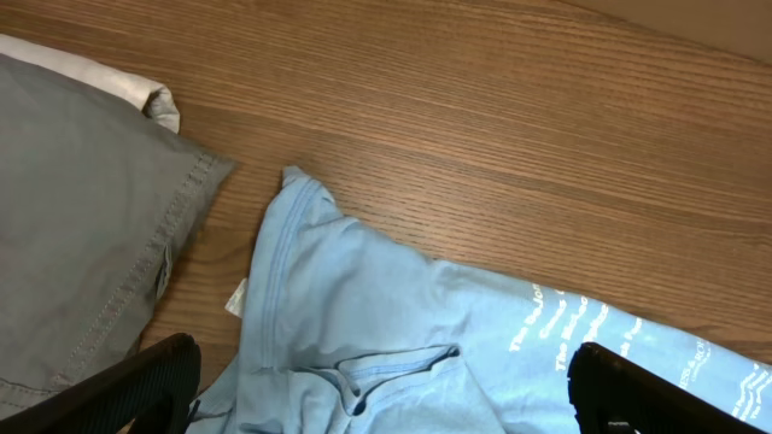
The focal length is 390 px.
Input: If you cut the photo in half but wanted to keep the part of the grey garment seen at <109, 181>, which half would you throw away, left or right? Answer in JSON.
Output: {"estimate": "right"}
Input: Suppose the grey garment seen at <109, 181> gets flicked horizontally so it crosses the whole picture before leaving. Does it go left or right? Answer in JSON.
Output: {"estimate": "right"}
